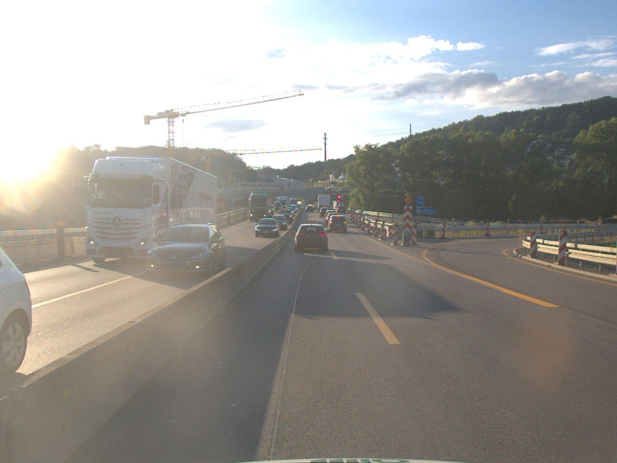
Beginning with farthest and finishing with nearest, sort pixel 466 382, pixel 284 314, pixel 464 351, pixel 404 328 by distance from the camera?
pixel 284 314 > pixel 404 328 > pixel 464 351 > pixel 466 382

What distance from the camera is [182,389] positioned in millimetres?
6007

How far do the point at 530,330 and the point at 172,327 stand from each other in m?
5.52

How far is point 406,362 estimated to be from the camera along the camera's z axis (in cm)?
718

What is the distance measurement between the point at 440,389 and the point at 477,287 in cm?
1057

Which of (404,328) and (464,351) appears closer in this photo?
(464,351)

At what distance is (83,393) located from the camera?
14.0 ft

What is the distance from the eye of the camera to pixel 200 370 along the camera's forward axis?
6.77 metres

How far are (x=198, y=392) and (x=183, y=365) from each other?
112cm

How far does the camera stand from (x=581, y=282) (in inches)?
703

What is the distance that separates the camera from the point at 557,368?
687 centimetres

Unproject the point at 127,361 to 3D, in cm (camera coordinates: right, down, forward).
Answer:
(-157, 108, 546)

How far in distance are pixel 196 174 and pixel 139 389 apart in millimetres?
26923

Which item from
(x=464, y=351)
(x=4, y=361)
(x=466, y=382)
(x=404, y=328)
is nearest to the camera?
(x=466, y=382)

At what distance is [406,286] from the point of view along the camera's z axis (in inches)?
640

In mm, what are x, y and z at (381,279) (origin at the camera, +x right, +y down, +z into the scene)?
(2106, 1314, 18022)

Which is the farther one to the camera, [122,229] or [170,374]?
[122,229]

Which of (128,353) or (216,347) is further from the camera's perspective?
(216,347)

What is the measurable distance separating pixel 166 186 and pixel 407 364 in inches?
766

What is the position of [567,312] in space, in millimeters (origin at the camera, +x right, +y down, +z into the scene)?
(4862, 1452, 11548)

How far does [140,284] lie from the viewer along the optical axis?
52.8ft

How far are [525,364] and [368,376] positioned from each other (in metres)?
2.02

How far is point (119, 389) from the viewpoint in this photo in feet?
17.2
